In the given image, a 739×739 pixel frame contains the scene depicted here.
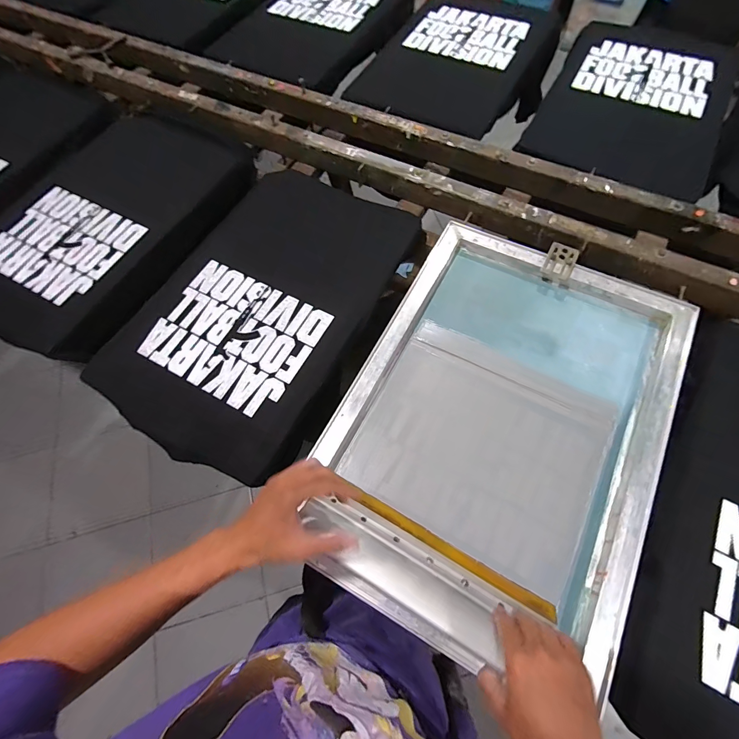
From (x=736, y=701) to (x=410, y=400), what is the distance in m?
0.543

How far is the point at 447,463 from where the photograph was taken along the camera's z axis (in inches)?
22.77

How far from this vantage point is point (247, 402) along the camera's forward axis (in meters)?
0.636

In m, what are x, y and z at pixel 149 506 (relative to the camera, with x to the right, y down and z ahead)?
(-0.879, 0.549, 1.450)

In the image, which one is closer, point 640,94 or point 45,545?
point 640,94

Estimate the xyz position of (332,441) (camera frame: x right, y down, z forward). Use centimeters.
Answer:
(-5.9, 11.4, 57.6)

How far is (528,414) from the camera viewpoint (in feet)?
1.960

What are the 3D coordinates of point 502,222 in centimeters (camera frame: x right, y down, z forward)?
(27.0, -29.7, 73.8)

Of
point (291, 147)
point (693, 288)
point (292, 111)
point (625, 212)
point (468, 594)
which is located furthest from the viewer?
point (292, 111)

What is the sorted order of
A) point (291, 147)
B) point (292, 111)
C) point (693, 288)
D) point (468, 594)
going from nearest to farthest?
point (468, 594)
point (693, 288)
point (291, 147)
point (292, 111)

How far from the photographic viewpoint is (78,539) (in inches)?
55.77

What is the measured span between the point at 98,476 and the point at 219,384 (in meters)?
1.309

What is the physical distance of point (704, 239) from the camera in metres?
0.713

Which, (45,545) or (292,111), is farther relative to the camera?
(45,545)

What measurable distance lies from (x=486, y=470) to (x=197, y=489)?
1.297m

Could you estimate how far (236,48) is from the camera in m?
1.267

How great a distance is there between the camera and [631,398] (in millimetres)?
594

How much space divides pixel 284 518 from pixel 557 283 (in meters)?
0.642

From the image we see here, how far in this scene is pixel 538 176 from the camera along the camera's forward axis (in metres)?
0.792

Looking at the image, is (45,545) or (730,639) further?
(45,545)

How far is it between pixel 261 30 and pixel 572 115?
1095mm

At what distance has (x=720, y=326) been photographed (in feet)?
2.174

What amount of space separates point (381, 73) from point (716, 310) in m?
1.032
